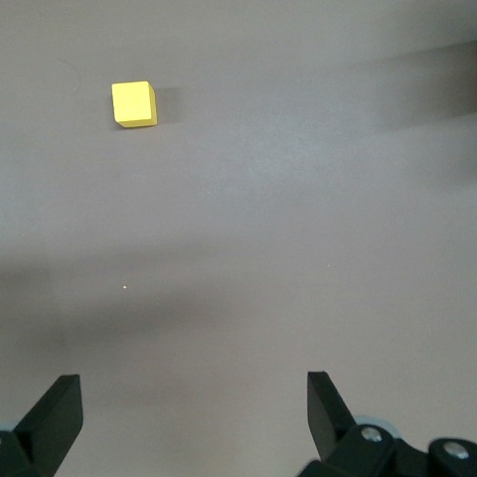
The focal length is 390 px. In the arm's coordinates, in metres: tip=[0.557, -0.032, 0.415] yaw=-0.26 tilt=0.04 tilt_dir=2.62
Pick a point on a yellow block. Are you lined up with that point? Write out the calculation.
Yellow block: at (134, 98)
Spot straight below the gripper: (220, 249)
Offset right in the image ≈ -0.110 m
Offset up in the image ≈ 0.209 m
Image right, in the arm's axes = (cos(yaw), sin(yaw)) = (cos(-0.26), sin(-0.26)) = (0.966, -0.257)
Image up, in the arm's axes = (-sin(yaw), cos(yaw)) = (0.257, 0.966)
Move = offset right × image right + offset up × image up = -0.110 × (0.966, -0.257) + 0.209 × (0.257, 0.966) = (-0.053, 0.230) m
Goal = tip + move = (0.557, -0.032) + (-0.053, 0.230) = (0.504, 0.198) m
Length of the move = √((-0.053)² + 0.230²) = 0.236 m
Lined up (within 0.02 m)? 0.236 ≥ 0.02, so no
